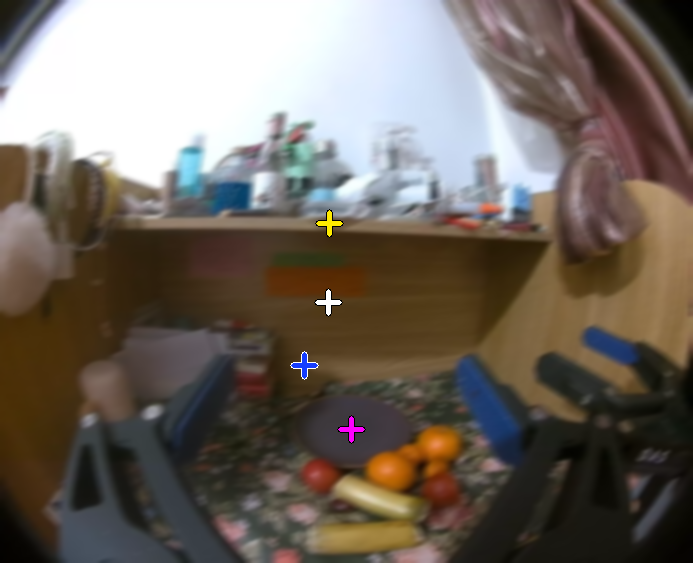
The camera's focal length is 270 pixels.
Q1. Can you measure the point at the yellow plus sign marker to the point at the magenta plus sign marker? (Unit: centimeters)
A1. roughly 33.0 centimetres

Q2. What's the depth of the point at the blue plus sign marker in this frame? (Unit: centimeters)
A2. roughly 56.9 centimetres

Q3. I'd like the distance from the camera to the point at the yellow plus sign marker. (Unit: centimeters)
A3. roughly 32.5 centimetres

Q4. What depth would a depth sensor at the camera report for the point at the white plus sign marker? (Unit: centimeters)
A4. roughly 56.1 centimetres

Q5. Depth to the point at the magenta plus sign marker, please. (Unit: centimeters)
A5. roughly 39.6 centimetres

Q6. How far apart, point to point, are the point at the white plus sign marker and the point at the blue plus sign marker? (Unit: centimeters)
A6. roughly 15.5 centimetres

